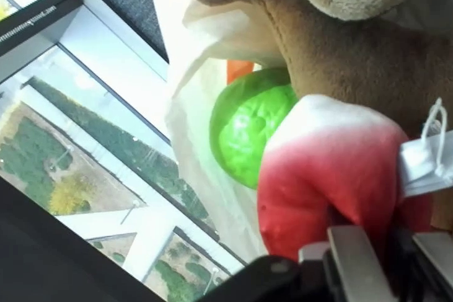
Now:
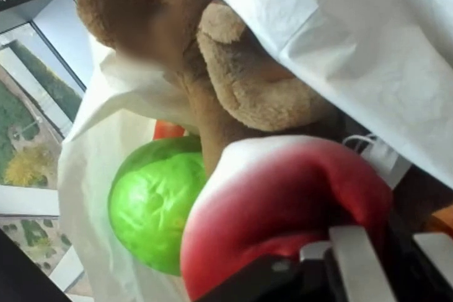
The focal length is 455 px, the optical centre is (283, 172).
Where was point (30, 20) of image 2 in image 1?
[57, 42]
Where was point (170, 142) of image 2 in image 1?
[261, 77]
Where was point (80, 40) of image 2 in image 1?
[108, 52]
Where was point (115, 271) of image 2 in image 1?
[227, 207]
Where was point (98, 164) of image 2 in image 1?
[198, 114]
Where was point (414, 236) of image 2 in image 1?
on the gripper
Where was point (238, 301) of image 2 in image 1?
on the gripper
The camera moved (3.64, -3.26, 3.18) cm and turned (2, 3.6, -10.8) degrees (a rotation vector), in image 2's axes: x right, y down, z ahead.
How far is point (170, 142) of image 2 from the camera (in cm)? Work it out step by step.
In image 1: (261, 77)
Lens distortion: small
Corrected for the turn = (261, 77) rotated by (-2, -3.6, 10.8) degrees = (249, 88)
Shift in x = 249 - 170 = 79 px
Pixels from centre = 249 - 283 = -34 px
Depth = (focal length · move right - pixels from centre · move ahead) / shift = (455 · 3.64 - (-34) · 3.18) / 79 = (1656.2 - (-108.12)) / 79 = 1764.32 / 79 = 22.3 cm
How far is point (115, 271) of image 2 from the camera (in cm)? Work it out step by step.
In image 1: (227, 207)
Lens distortion: small
Corrected for the turn = (227, 207) rotated by (-2, -3.6, 10.8) degrees = (191, 209)
Shift in x = 191 - 115 = 76 px
Pixels from centre = 191 - 283 = -92 px
Depth = (focal length · move right - pixels from centre · move ahead) / shift = (455 · 3.64 - (-92) · 3.18) / 76 = (1656.2 - (-292.56)) / 76 = 1948.76 / 76 = 25.6 cm
